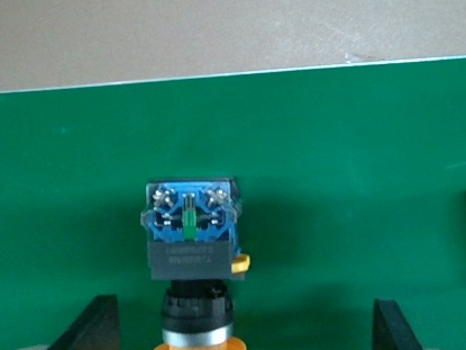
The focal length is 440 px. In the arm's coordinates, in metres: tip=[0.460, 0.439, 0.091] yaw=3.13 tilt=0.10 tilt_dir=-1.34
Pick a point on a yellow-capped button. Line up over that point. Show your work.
Yellow-capped button: pixel (191, 261)
Spot straight below the gripper: (254, 285)
Error right in the image ≈ -0.023 m
Error up in the image ≈ 0.018 m
Image right, in the arm's axes = (cos(yaw), sin(yaw)) = (cos(3.13), sin(3.13)) = (-1.000, 0.012)
Image up, in the arm's axes = (-sin(yaw), cos(yaw)) = (-0.012, -1.000)
Move = error right · image right + error up · image up = -0.023 · (-1.000, 0.012) + 0.018 · (-0.012, -1.000) = (0.023, -0.018) m
New position = tip + move = (0.460, 0.439) + (0.023, -0.018) = (0.483, 0.421) m
Distance to move = √(0.023² + (-0.018)²) = 0.029 m
Lined up already (within 0.02 m)? 0.029 ≥ 0.02, so no
